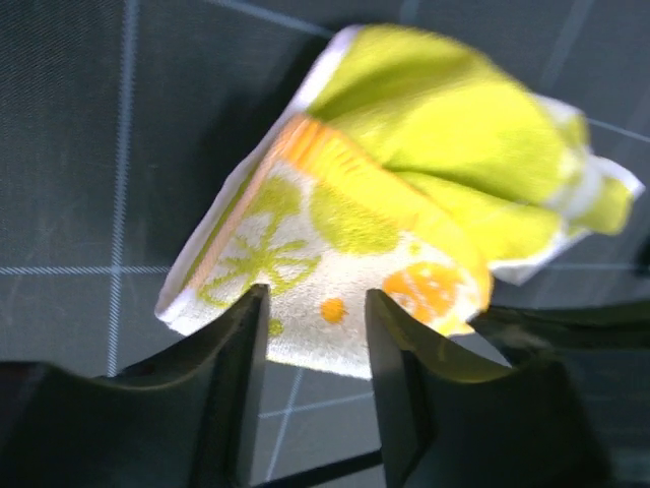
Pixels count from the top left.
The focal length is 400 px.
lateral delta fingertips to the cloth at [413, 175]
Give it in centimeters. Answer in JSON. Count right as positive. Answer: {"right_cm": 4.3}
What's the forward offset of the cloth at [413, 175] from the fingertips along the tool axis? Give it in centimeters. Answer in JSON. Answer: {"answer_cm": 5.5}
